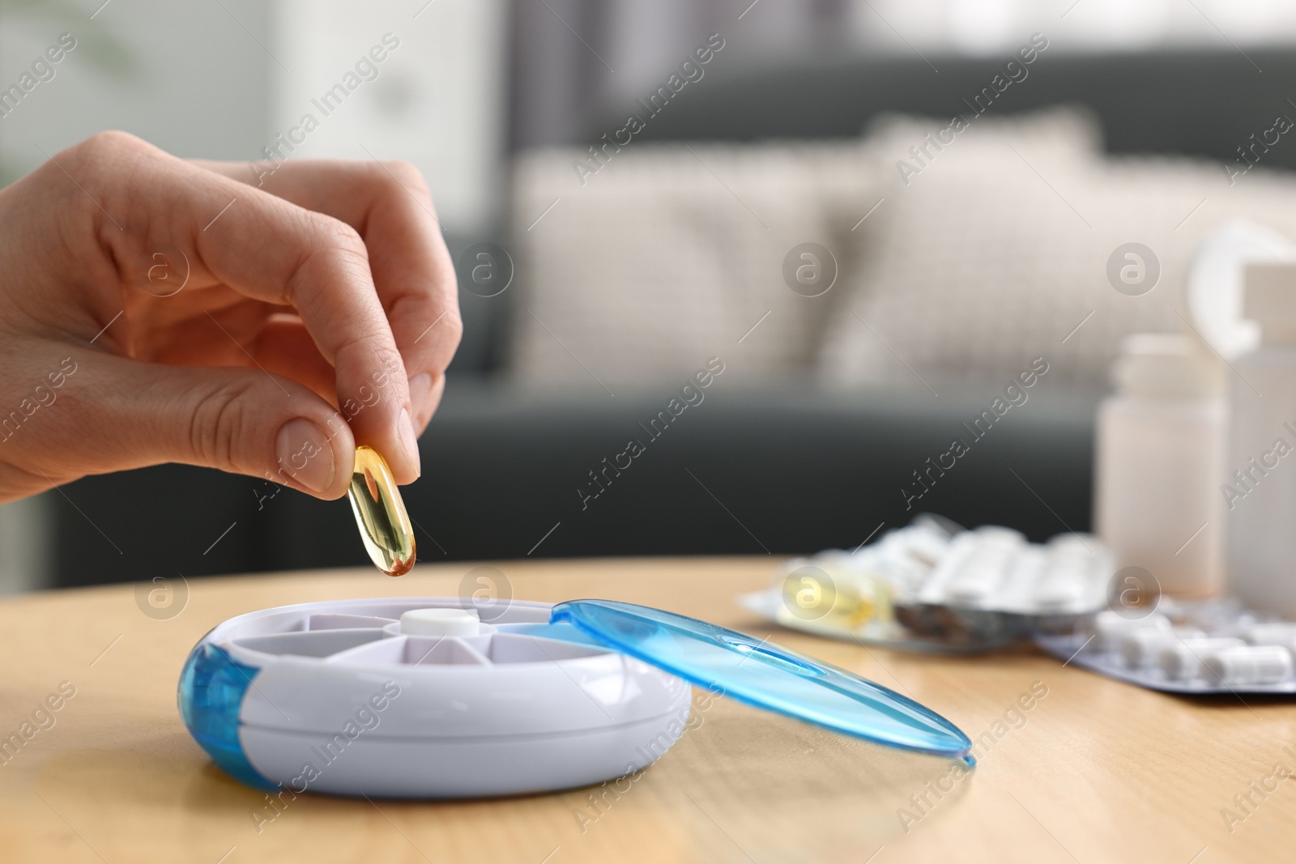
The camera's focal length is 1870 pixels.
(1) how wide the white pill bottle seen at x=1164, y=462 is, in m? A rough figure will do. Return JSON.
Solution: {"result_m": 0.04}
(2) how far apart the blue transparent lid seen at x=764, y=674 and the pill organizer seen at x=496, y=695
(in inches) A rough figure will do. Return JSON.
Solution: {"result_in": 2}
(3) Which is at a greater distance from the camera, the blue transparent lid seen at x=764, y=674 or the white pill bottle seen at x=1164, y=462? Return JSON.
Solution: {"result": "white pill bottle"}
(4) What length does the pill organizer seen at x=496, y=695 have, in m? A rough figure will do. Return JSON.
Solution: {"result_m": 0.14}
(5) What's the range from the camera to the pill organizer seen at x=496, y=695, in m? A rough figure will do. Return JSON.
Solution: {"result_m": 0.33}
